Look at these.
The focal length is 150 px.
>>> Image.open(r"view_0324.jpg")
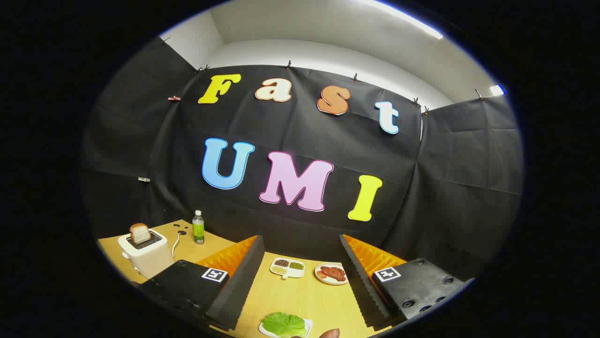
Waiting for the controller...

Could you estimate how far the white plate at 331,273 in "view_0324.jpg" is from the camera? 0.549 m
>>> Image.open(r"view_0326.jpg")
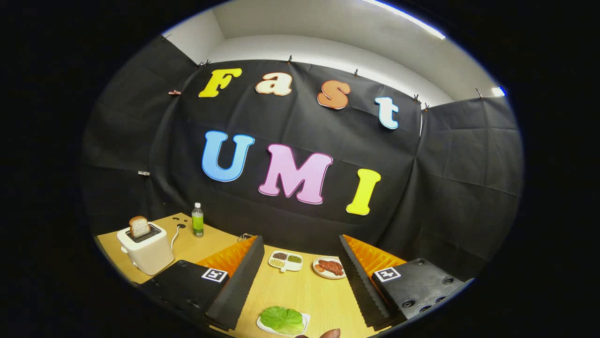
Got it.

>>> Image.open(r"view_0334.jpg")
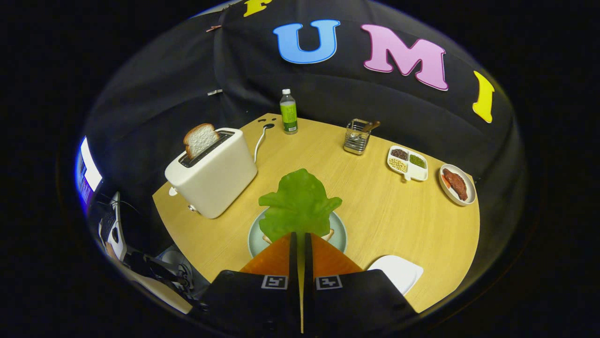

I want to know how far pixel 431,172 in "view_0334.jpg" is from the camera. 0.404 m
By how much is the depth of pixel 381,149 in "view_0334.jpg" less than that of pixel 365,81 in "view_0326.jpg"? 0.289 m
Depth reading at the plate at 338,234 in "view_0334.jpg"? 0.288 m
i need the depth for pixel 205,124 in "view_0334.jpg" 0.295 m
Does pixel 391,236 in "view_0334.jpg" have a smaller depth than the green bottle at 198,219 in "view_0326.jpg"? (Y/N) Y
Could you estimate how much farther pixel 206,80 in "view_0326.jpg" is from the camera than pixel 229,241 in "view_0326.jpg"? 0.107 m
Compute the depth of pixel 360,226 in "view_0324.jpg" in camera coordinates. 0.790 m
